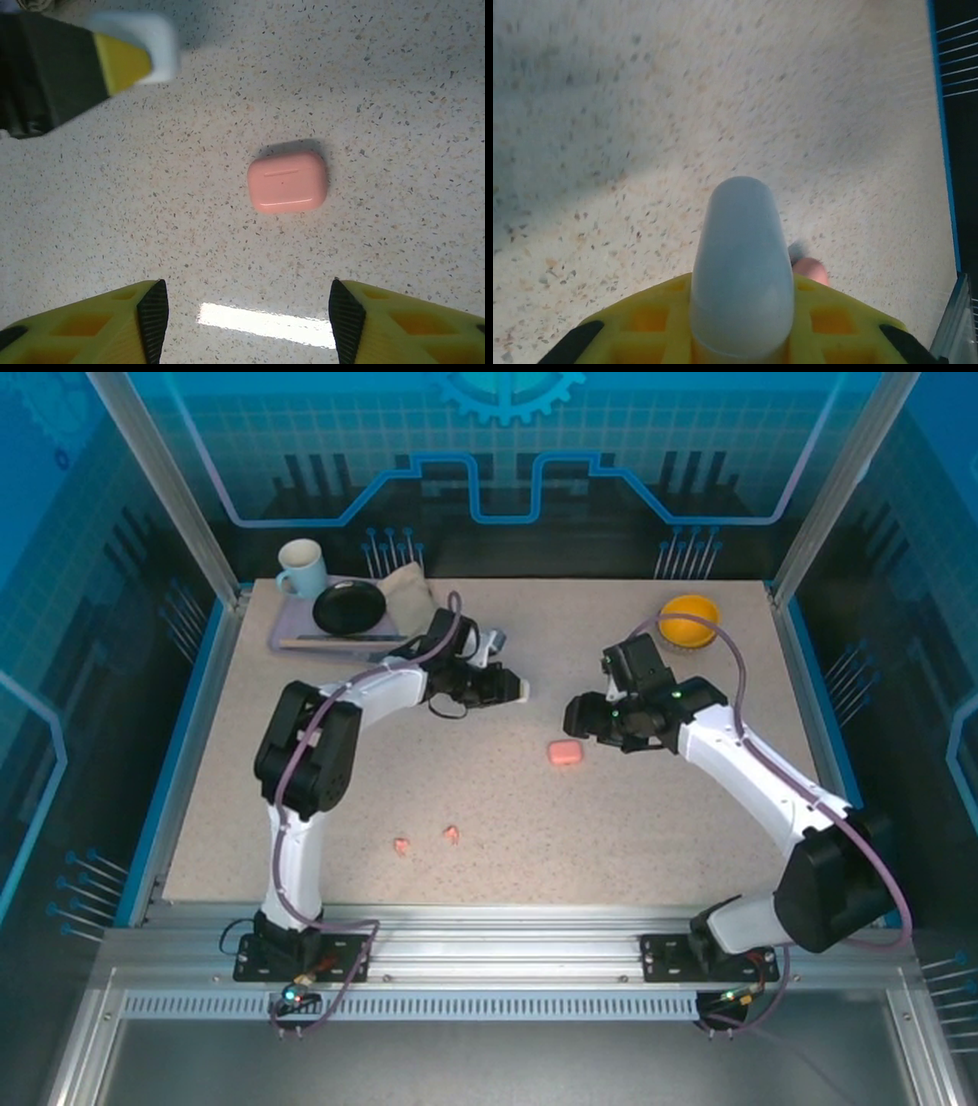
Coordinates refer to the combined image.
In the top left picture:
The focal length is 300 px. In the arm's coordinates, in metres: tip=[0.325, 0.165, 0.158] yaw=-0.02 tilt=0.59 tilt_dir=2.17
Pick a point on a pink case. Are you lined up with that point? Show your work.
Pink case: pixel (288, 182)
Where the gripper would land: (316, 230)
Error right in the image ≈ -0.017 m
Error up in the image ≈ 0.038 m
Image right, in the arm's axes = (cos(yaw), sin(yaw)) = (cos(-0.02), sin(-0.02)) = (1.000, -0.020)
Image up, in the arm's axes = (-sin(yaw), cos(yaw)) = (0.020, 1.000)
Move = error right × image right + error up × image up = -0.017 × (1.000, -0.020) + 0.038 × (0.020, 1.000) = (-0.016, 0.038) m
New position = tip + move = (0.325, 0.165) + (-0.016, 0.038) = (0.309, 0.203) m
Length of the move = √((-0.016)² + 0.038²) = 0.041 m
Lined up (within 0.02 m)? 0.041 ≥ 0.02, so no
